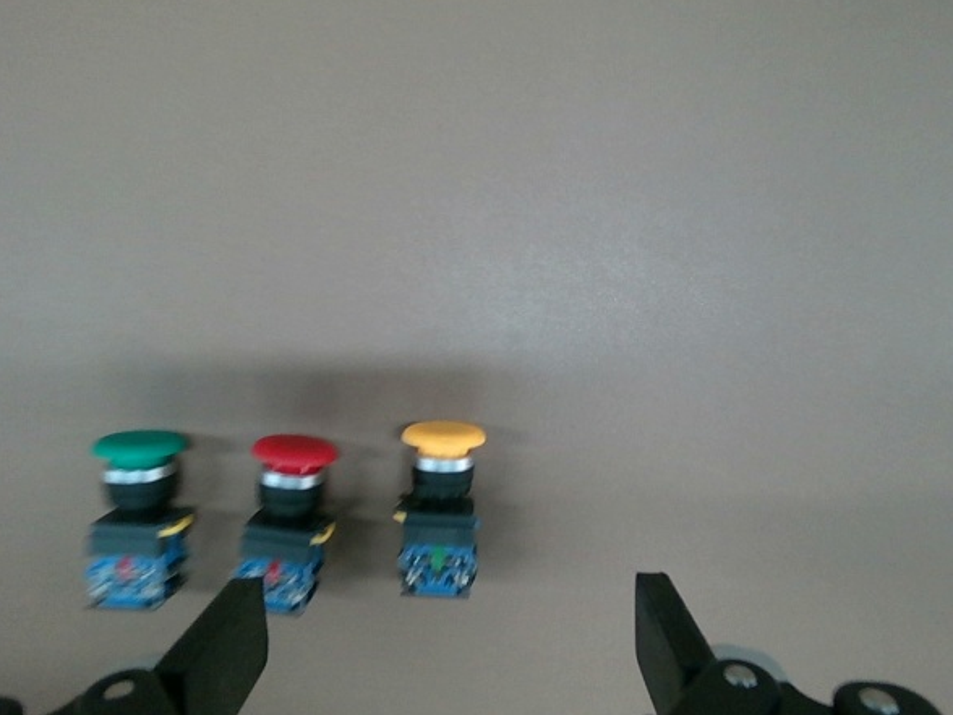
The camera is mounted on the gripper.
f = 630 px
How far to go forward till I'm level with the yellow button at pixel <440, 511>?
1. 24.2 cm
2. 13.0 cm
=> 2.
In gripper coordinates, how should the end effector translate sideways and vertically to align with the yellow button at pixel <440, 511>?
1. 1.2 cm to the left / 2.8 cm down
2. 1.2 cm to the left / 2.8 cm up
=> 1.
